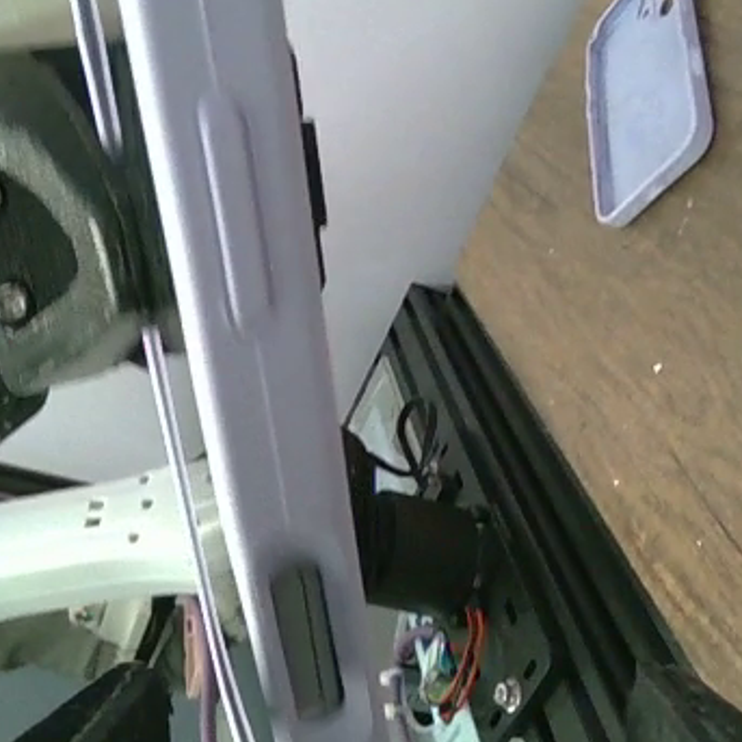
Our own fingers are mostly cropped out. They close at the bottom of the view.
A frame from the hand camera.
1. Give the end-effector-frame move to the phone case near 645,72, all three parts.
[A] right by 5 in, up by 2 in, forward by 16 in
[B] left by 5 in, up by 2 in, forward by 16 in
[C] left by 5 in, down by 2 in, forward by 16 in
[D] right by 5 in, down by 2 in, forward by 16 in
A
